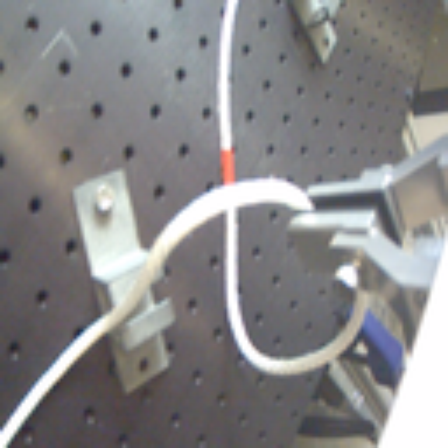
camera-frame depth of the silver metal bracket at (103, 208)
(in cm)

17.5

